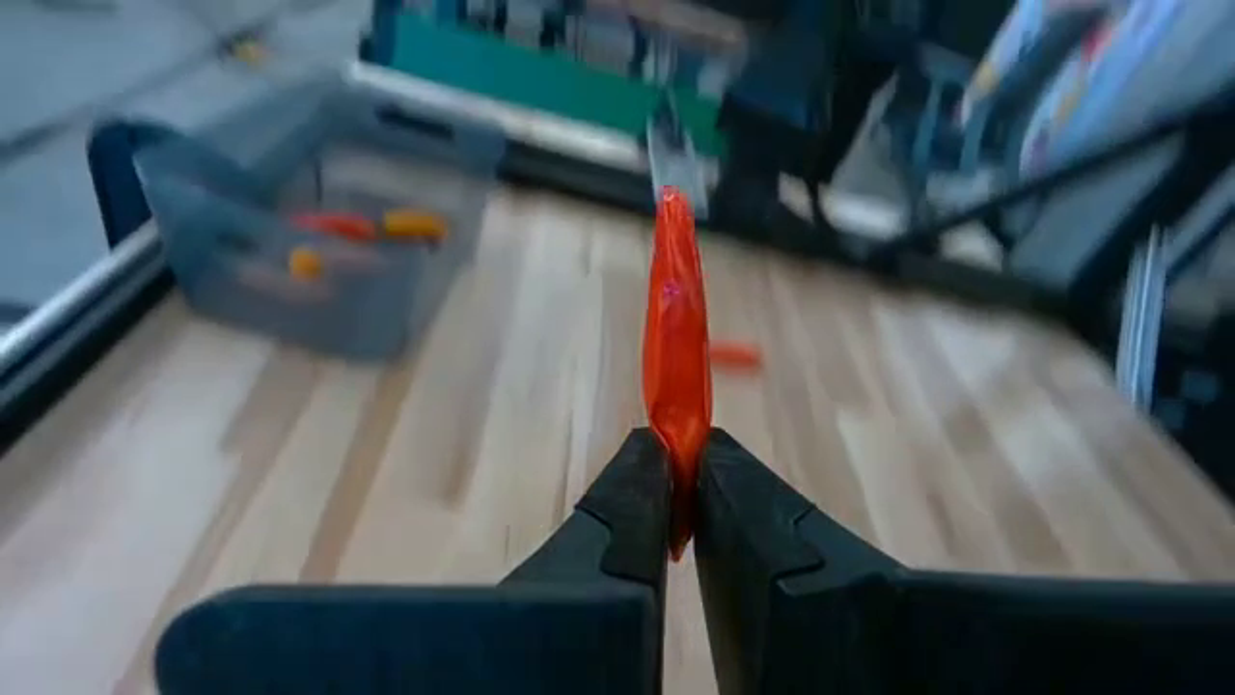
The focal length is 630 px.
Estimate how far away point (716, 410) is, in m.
0.391
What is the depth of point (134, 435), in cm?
27.3
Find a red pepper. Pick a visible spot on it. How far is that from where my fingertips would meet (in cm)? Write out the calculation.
Where the fingertips would meet: pixel (679, 462), depth ≈ 11.0 cm
Red pepper: pixel (674, 358), depth ≈ 10.2 cm
Forward = object depth - fingertip depth = 10.2 - 11.0 = -0.8 cm
Right of the fingertips ≈ -0.1 cm
Down from the fingertips ≈ -1.8 cm
Distance = √(forward² + right² + down²) = √((-0.8)² + (-0.1)² + (-1.8)²) = 2.0 cm
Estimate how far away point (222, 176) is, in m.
0.369
